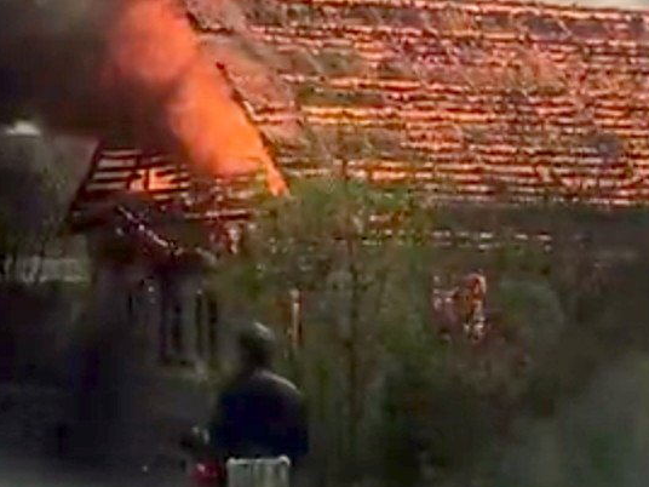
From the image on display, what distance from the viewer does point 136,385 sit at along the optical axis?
1904cm

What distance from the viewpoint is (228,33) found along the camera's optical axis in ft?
61.6

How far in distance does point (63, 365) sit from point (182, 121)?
327 centimetres

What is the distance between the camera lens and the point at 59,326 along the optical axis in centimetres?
2169

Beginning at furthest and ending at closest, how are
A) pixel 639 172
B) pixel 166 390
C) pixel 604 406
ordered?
pixel 166 390
pixel 639 172
pixel 604 406

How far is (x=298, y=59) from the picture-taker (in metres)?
18.5

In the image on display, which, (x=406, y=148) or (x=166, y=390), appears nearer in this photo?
(x=406, y=148)

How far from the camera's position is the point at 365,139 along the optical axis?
48.2 ft

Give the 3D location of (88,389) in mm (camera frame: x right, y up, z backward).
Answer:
(-2104, -1303, -19849)

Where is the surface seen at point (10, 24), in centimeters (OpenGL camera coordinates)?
(-289, 201, -2042)

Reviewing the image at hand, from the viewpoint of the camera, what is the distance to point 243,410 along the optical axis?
9.87 meters

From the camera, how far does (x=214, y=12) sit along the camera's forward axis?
19057mm

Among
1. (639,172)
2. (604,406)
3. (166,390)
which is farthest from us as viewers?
(166,390)

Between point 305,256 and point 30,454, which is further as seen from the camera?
point 30,454

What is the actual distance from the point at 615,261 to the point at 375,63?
712 centimetres

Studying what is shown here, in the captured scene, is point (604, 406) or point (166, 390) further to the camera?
point (166, 390)

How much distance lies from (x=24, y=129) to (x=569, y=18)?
211 inches

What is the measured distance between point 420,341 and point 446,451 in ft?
2.05

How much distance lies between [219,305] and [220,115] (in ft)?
13.9

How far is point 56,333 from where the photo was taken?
70.9 feet

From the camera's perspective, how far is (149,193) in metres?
19.4

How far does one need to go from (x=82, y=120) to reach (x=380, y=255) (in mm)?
8296

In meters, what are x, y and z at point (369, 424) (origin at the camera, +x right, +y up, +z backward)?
(0.25, -0.99, -12.17)
